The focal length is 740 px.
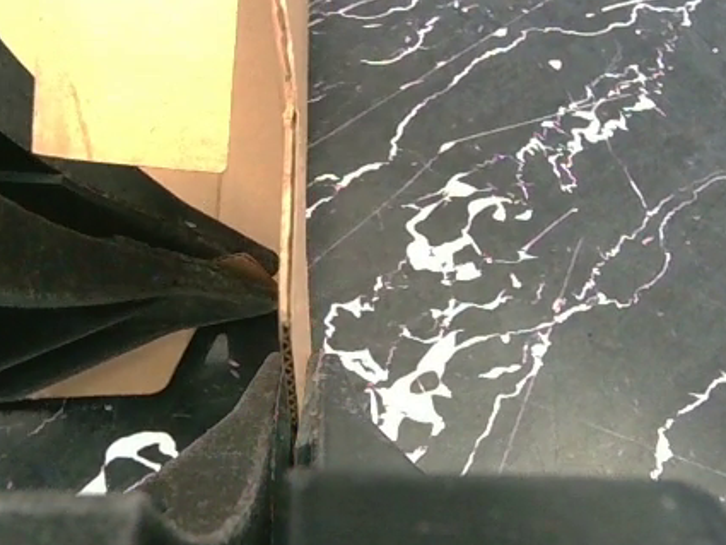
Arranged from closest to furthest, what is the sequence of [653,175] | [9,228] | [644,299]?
[9,228], [644,299], [653,175]

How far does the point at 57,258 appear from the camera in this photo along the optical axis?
0.138 m

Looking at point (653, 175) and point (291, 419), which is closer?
point (291, 419)

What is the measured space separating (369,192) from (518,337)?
2.85 inches

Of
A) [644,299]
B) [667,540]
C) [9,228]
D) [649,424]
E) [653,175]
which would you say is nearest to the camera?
[667,540]

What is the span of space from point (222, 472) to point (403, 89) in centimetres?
22.4

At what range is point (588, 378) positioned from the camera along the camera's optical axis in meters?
0.220

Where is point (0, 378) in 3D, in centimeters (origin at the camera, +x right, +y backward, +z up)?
(-8.8, -17.7, -2.6)

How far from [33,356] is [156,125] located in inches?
2.74

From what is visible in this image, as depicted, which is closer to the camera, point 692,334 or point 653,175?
point 692,334

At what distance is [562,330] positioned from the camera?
0.229m

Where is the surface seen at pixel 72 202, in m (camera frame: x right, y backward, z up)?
(-0.059, -0.149, 0.014)

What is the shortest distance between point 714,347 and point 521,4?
0.164m

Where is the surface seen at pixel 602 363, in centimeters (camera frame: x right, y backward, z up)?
(7.1, -22.3, -2.7)

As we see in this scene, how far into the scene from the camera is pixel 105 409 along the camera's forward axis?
0.216 meters

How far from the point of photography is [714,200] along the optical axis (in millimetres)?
255

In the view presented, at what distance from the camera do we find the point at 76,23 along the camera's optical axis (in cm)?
12.8

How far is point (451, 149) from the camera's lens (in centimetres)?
26.9

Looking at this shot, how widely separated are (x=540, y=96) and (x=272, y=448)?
8.71 inches

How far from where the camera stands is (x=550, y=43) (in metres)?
0.297

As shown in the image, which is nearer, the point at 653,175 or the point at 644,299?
the point at 644,299

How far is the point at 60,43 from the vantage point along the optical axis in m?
0.128

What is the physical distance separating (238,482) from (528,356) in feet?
0.519
